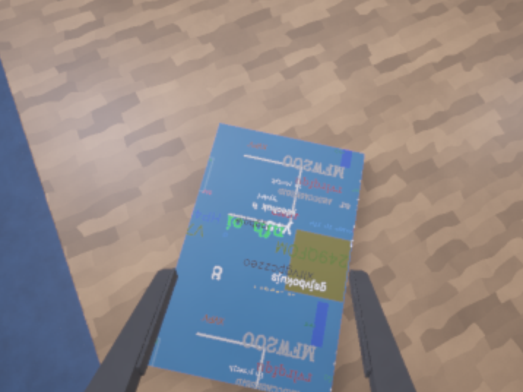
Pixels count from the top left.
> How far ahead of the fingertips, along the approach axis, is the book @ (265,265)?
It's 98 millimeters.
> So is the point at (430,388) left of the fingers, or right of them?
I'd say right.
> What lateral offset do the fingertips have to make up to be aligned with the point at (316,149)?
34 millimeters right to line up with the point at (316,149).
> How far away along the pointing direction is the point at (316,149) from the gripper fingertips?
186 millimeters along the approach axis.
